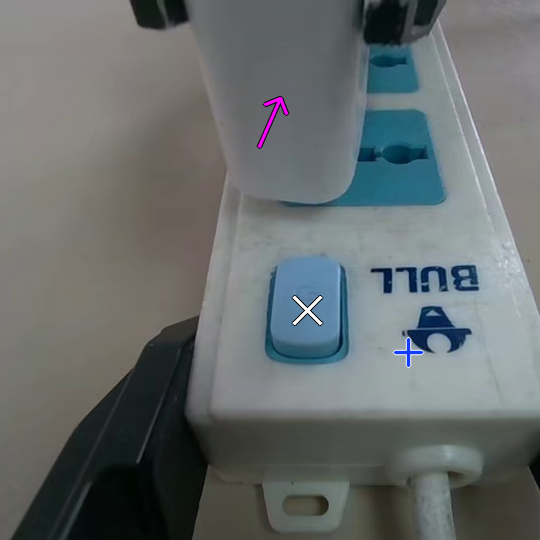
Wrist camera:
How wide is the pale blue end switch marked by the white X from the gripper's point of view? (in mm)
11mm.
